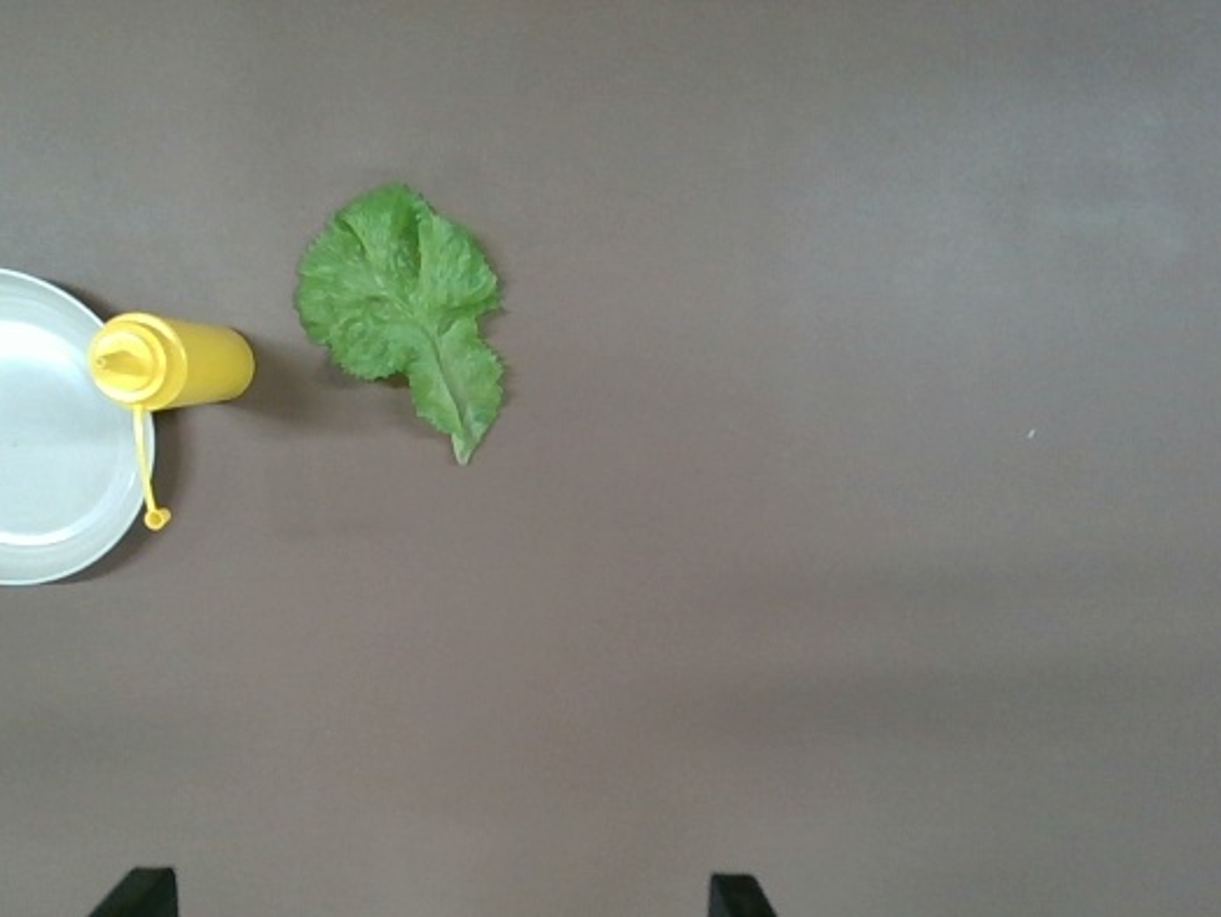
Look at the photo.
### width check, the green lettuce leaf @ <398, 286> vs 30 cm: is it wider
no

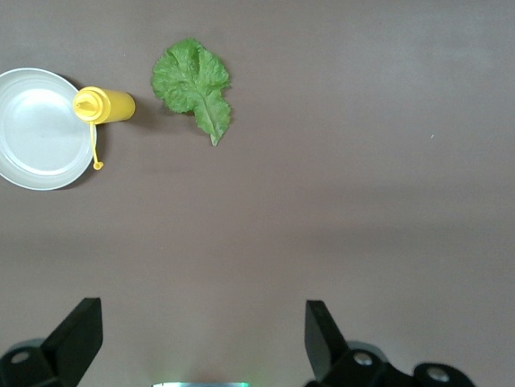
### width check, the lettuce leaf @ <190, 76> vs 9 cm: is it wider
yes

